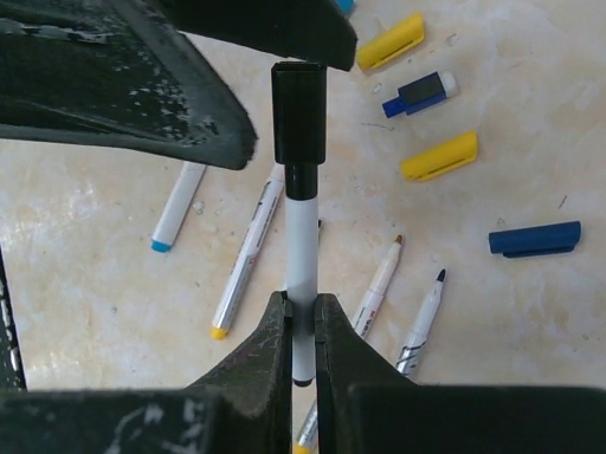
What's the distance from my viewpoint to the blue cap @ x=535, y=238? Reply in plain English.
Answer: Its depth is about 22.0 centimetres.
Which is the far one, the spot at pixel x=202, y=183 or the black cap @ x=298, y=112? Reply in plain English.
Answer: The spot at pixel x=202, y=183, it's more distant.
What distance separates the spot at pixel x=207, y=349 from the camera? Reply in plain English.
Answer: 28.3 centimetres.
From this vantage point, how far off is the spot at pixel x=550, y=73? Reply in plain English.
Answer: Roughly 23.4 centimetres from the viewpoint.
